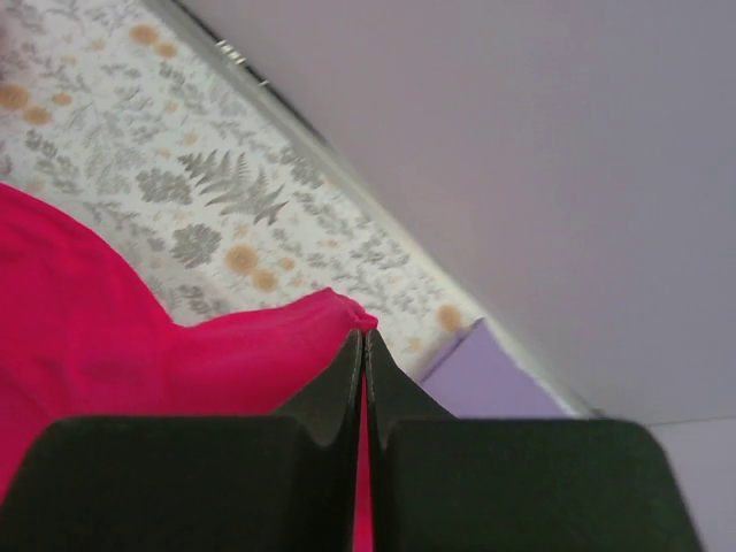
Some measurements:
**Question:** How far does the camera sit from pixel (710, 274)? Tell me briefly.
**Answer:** Depth: 42.4 cm.

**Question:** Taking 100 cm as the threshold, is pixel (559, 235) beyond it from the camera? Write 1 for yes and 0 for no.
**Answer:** 0

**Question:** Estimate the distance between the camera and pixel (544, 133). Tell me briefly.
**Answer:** Somewhere near 45.0 cm.

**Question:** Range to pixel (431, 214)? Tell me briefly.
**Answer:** Approximately 63.8 cm.

